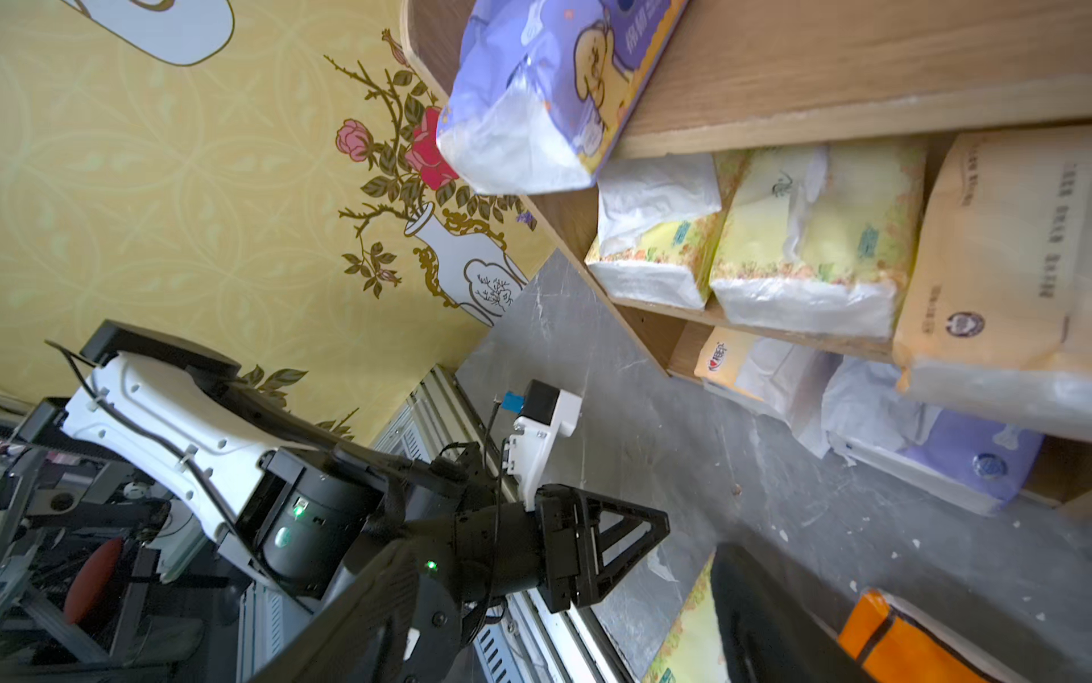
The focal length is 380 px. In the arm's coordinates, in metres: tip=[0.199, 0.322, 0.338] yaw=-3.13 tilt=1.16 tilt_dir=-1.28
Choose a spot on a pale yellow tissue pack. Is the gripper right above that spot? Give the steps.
Pale yellow tissue pack: at (820, 278)
Where the gripper would land: (766, 617)
Error right in the image ≈ 0.095 m
Error up in the image ≈ 0.131 m
Image right, in the arm's axes = (cos(yaw), sin(yaw)) = (cos(-3.13), sin(-3.13)) = (-1.000, -0.012)
Image up, in the arm's axes = (-sin(yaw), cos(yaw)) = (0.012, -1.000)
Move = error right × image right + error up × image up = 0.095 × (-1.000, -0.012) + 0.131 × (0.012, -1.000) = (-0.093, -0.132) m
New position = tip + move = (0.199, 0.322) + (-0.093, -0.132) = (0.106, 0.190) m
Length of the move = √((-0.093)² + (-0.132)²) = 0.161 m
Lined up (within 0.02 m)? 0.161 ≥ 0.02, so no
